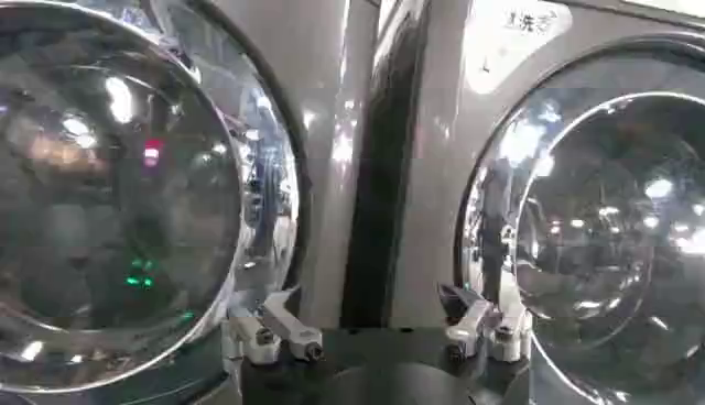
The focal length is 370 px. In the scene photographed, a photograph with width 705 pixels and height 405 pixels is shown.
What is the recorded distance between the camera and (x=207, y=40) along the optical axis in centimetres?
46.3
